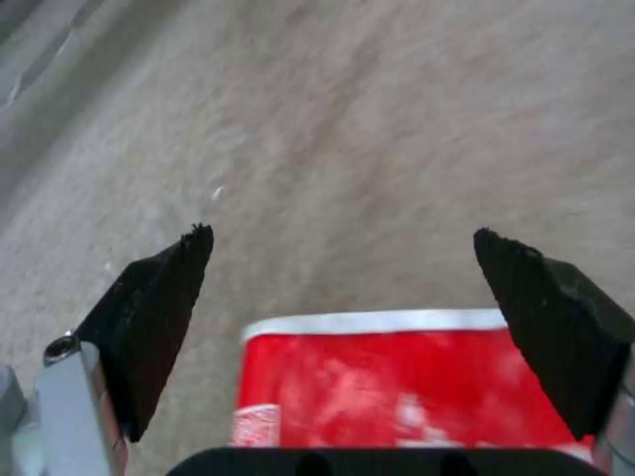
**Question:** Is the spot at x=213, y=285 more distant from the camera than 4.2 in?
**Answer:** yes

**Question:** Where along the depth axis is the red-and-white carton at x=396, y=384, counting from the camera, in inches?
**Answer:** Estimated at 5.5 in.

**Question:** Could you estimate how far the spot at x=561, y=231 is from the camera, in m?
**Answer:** 0.157 m, roughly.

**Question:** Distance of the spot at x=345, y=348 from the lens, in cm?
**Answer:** Approximately 15.2 cm.

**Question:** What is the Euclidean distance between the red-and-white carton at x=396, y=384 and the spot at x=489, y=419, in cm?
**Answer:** It's about 3.6 cm.

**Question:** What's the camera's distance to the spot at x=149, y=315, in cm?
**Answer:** It's 8.2 cm away.

